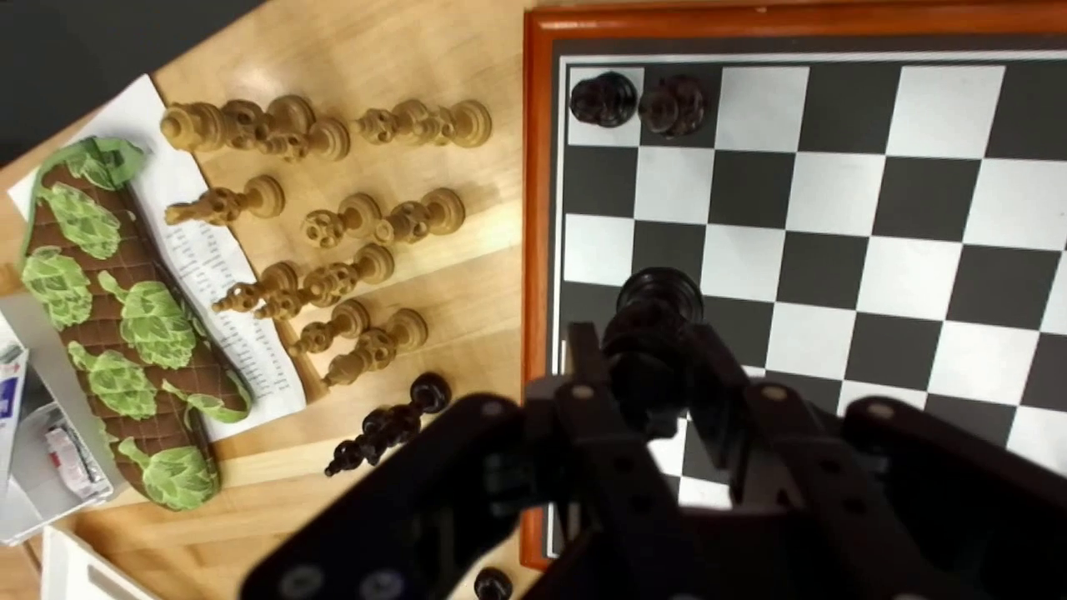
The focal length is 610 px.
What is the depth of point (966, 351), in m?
0.312
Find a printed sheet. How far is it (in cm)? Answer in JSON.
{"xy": [212, 258], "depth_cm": 47.7}
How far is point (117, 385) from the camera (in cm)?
52.5
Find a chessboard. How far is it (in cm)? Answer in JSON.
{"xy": [841, 334], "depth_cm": 32.9}
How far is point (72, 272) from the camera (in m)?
0.509
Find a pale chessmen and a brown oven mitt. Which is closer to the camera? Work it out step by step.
Pale chessmen: pixel (329, 282), depth ≈ 38.1 cm
Brown oven mitt: pixel (121, 325), depth ≈ 50.7 cm
Comparison: 38.1 < 50.7
Closer to the camera: pale chessmen
